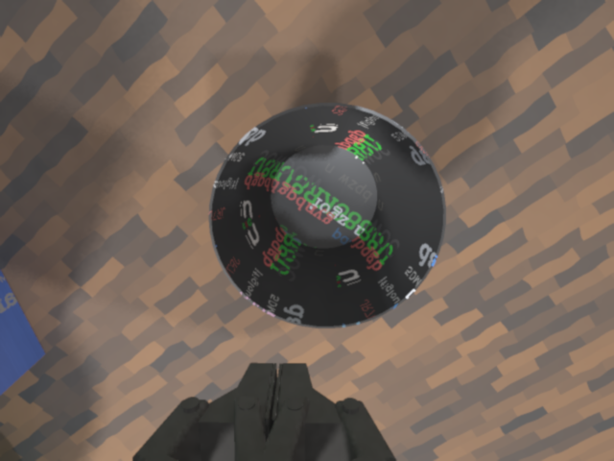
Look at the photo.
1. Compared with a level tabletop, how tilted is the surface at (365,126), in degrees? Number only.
69
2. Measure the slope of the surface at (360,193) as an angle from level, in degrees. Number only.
0
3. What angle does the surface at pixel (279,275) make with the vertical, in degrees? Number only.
23
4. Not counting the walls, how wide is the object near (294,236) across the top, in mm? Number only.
102
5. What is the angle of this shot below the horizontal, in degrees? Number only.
71
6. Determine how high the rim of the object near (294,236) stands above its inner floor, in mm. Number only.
51
